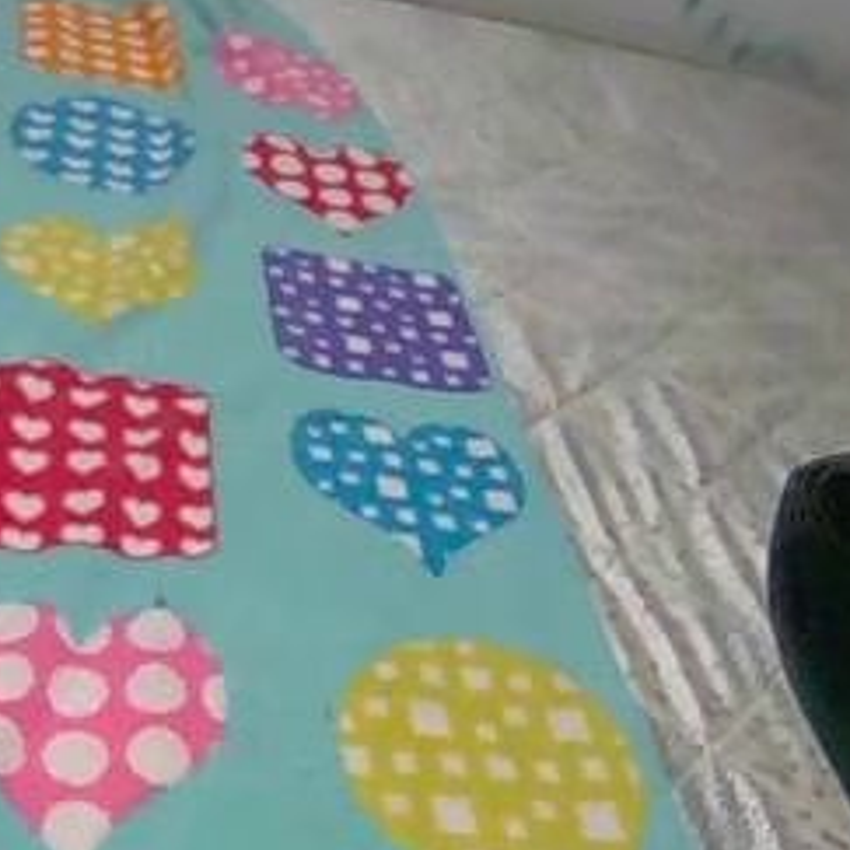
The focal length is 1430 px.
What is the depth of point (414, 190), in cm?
101.0
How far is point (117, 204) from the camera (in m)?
0.89
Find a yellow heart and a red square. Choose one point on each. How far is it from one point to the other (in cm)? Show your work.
Yellow heart: at (96, 271), depth ≈ 81.9 cm
Red square: at (64, 459), depth ≈ 68.1 cm
Offset across the image ≈ 10.3 cm
Depth offset = 81.9 - 68.1 = 13.8 cm
Distance = √(offset across the image² + depth offset²) = √(10.3² + 13.8²) = 17.2 cm
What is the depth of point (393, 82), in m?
1.18
